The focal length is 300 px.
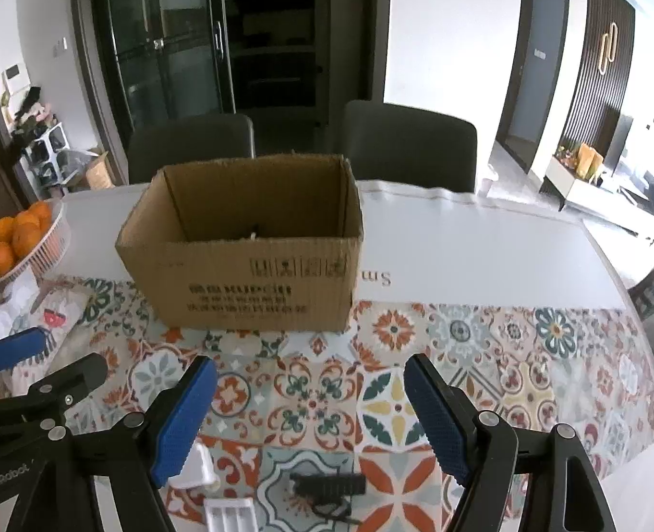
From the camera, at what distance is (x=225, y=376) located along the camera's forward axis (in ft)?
0.986

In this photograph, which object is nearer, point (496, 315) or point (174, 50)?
point (496, 315)

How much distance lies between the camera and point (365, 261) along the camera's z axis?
0.428m

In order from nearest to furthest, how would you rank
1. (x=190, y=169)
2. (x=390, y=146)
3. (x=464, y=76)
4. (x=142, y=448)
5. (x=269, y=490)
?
(x=142, y=448)
(x=269, y=490)
(x=190, y=169)
(x=390, y=146)
(x=464, y=76)

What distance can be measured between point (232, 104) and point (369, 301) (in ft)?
4.440

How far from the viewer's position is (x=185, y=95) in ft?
4.074

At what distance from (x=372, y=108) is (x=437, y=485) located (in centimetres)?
75.4

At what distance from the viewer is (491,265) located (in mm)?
433

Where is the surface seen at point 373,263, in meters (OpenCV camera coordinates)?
(0.068, -0.004, 0.427)

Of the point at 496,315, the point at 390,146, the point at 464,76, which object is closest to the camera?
the point at 496,315

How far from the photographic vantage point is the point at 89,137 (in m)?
1.227

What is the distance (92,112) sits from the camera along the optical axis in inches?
44.03

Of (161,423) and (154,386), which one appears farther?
(154,386)

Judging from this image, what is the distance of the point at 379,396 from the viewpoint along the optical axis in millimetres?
292

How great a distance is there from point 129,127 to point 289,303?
5.712ft

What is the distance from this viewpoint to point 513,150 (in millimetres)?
2781

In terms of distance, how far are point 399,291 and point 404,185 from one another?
271mm

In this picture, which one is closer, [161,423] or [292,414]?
[161,423]

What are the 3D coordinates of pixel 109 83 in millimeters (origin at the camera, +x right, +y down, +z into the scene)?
(-1195, -1057, 1087)

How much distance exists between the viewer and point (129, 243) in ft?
0.819

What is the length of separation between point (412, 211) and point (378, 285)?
7.71 inches

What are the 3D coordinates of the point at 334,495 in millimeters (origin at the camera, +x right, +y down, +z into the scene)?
(10, 197, 200)

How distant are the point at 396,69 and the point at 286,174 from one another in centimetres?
108.6
